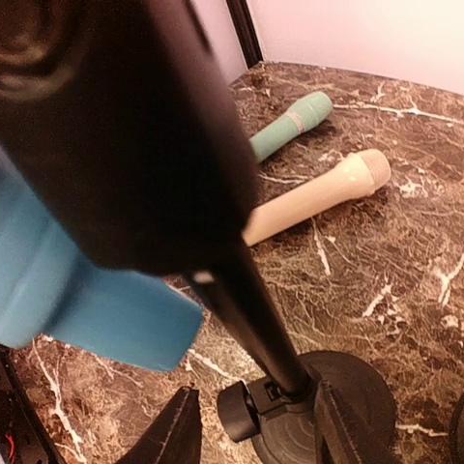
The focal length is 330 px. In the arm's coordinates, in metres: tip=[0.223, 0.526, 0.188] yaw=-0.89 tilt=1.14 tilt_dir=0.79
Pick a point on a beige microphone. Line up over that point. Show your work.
Beige microphone: at (363, 171)
Where the gripper would land: (307, 433)
Gap right in the picture ≈ 0.080 m
Gap up in the picture ≈ 0.231 m
Picture right, in the arm's axes = (cos(yaw), sin(yaw)) = (cos(-0.89), sin(-0.89)) = (0.629, -0.777)
Picture up, in the arm's axes = (-sin(yaw), cos(yaw)) = (0.777, 0.629)
Move = gap right · picture right + gap up · picture up = 0.080 · (0.629, -0.777) + 0.231 · (0.777, 0.629) = (0.230, 0.083) m
Target = tip + move = (0.223, 0.526) + (0.230, 0.083) = (0.453, 0.609) m
Distance to move = √(0.230² + 0.083²) = 0.245 m
Lined up already (within 0.02 m)? 0.245 ≥ 0.02, so no
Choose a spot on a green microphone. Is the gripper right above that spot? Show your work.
Green microphone: at (307, 111)
Where the gripper would land: (307, 433)
Gap right in the picture ≈ 0.039 m
Gap up in the picture ≈ 0.371 m
Picture right, in the arm's axes = (cos(yaw), sin(yaw)) = (cos(-0.89), sin(-0.89)) = (0.629, -0.777)
Picture up, in the arm's axes = (-sin(yaw), cos(yaw)) = (0.777, 0.629)
Move = gap right · picture right + gap up · picture up = 0.039 · (0.629, -0.777) + 0.371 · (0.777, 0.629) = (0.313, 0.203) m
Target = tip + move = (0.223, 0.526) + (0.313, 0.203) = (0.536, 0.729) m
Distance to move = √(0.313² + 0.203²) = 0.373 m
Lined up (within 0.02 m)? 0.373 ≥ 0.02, so no
